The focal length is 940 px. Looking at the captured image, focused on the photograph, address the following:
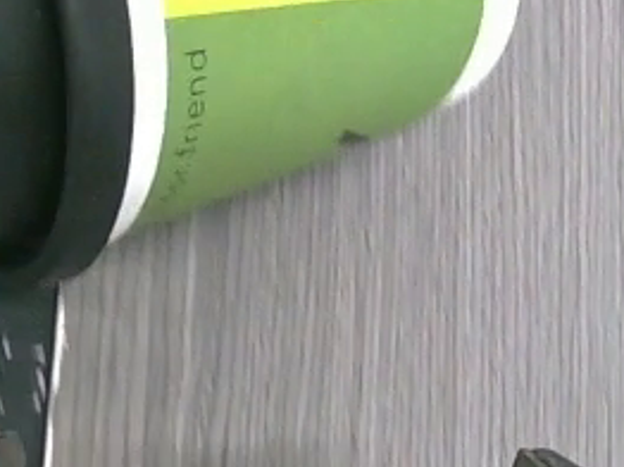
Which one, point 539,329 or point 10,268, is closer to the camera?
point 10,268

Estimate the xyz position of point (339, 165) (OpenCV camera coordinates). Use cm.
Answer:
(0.7, -1.6, 23.9)

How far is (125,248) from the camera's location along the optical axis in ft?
0.682

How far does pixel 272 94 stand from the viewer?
16.6cm

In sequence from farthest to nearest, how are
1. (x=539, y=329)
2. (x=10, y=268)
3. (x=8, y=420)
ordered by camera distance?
(x=539, y=329) → (x=8, y=420) → (x=10, y=268)

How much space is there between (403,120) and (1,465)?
4.50 inches

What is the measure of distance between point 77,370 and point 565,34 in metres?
0.174

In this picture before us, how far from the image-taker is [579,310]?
26.4cm

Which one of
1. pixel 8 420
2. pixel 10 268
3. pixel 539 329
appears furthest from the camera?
pixel 539 329

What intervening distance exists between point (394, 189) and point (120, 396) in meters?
0.090

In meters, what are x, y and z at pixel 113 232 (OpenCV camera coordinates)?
(-0.034, 0.000, 0.158)

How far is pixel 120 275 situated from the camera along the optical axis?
206mm

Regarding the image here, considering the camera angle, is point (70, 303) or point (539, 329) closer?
point (70, 303)

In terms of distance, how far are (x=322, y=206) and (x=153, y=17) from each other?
96 mm

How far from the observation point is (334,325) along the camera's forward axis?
0.228m

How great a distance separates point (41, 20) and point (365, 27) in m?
0.062

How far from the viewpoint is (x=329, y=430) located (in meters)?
0.221

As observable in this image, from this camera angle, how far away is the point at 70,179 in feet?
0.479

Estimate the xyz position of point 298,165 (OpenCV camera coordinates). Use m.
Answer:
(-0.003, -0.013, 0.194)

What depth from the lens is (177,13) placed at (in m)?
0.147

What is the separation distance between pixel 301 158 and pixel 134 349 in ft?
0.185

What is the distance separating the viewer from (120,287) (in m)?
0.206
